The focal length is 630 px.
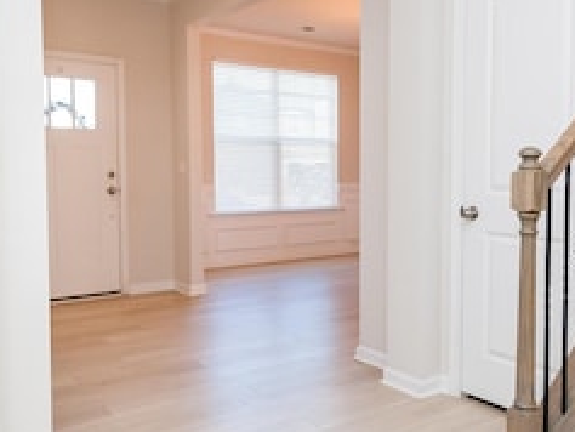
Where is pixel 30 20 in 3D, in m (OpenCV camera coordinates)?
(-0.75, -0.59, 1.96)

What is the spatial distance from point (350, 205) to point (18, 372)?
6161 millimetres

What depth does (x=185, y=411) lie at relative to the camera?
9.66 ft

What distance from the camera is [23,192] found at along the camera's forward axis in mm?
1974

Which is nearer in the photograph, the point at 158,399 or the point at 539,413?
the point at 539,413

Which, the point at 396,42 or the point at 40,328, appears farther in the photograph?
the point at 396,42

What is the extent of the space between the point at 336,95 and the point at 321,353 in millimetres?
4546

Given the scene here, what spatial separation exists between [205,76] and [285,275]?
223 cm

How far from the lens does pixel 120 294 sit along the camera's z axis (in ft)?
19.0

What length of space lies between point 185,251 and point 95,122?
136 cm

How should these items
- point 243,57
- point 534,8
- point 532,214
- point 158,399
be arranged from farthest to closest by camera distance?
point 243,57 > point 158,399 > point 534,8 > point 532,214

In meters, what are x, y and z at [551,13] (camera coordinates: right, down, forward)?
(1.12, -0.85, 2.51)

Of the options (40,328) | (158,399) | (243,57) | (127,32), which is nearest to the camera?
(40,328)

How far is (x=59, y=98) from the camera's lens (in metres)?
5.51

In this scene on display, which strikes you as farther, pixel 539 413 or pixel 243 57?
pixel 243 57

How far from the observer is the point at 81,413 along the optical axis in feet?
9.70

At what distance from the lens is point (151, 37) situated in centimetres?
581

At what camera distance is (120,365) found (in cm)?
368

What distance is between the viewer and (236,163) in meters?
7.09

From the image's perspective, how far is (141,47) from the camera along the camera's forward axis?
5.78m

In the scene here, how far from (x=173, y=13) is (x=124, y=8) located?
421 mm

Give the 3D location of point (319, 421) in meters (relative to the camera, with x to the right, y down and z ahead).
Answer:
(0.15, 0.89, 2.76)

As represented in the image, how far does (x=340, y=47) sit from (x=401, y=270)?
4.96m
